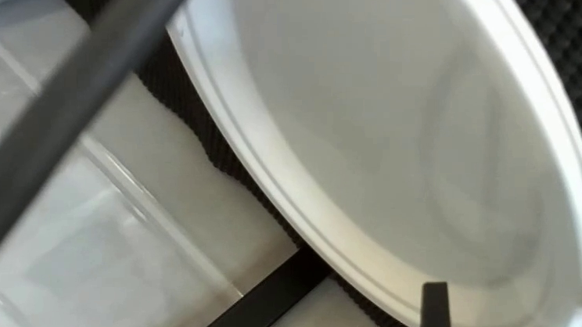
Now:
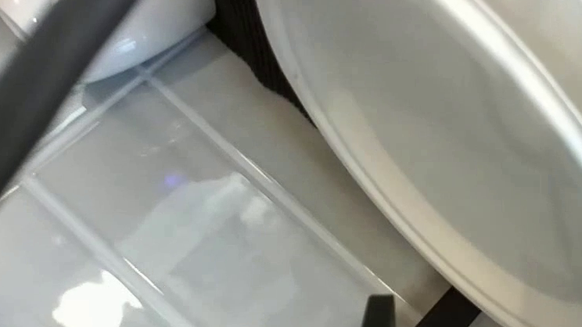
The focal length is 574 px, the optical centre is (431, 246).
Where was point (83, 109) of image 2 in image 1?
out of view
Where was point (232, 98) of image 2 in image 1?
[65, 55]
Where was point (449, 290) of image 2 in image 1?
[274, 272]
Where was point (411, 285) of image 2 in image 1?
[238, 265]
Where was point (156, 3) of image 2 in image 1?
out of view
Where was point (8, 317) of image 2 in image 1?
out of view
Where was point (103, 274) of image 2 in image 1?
out of view
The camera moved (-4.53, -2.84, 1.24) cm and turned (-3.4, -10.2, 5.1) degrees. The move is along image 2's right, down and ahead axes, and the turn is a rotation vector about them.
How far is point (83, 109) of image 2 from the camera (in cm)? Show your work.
Match in image 1: out of view, so can't triangulate
Depth ≈ 38.2 cm
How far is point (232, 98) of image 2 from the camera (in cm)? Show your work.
Match in image 1: (65, 55)
Lens distortion: small
Without the rotation = (65, 55) rotated by (3.4, 10.2, -5.1) degrees = (175, 63)
Disparity in x = 175 − 232 = -57 px
Pixels from centre = 175 − 431 = -256 px
Depth = (focal length × move right − pixels from centre × move ahead) ÷ disparity = (574 × (-4.53) − (-256) × 1.24) ÷ (-57) = (-2600.22 − (-317.44)) ÷ (-57) = -2282.78 ÷ (-57) = 40.0 cm
